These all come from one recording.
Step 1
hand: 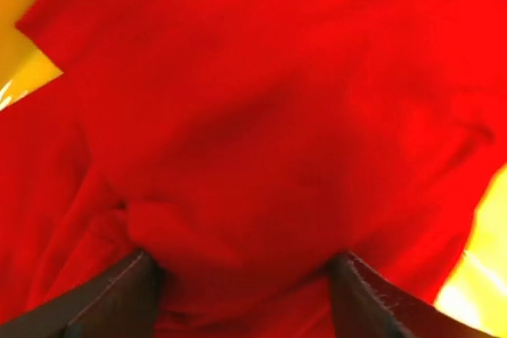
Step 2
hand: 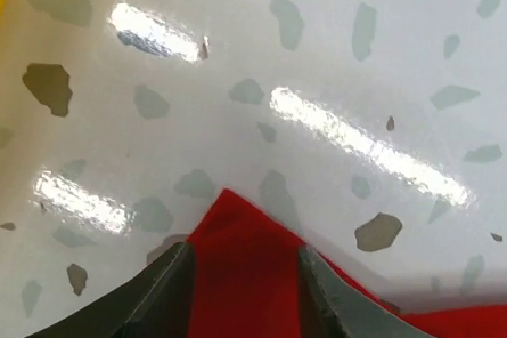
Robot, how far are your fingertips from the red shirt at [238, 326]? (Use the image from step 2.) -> approximately 3.9 cm
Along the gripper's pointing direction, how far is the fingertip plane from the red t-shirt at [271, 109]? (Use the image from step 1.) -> approximately 2.3 cm
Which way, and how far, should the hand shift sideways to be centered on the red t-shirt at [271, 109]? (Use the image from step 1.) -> right: 0.9 cm
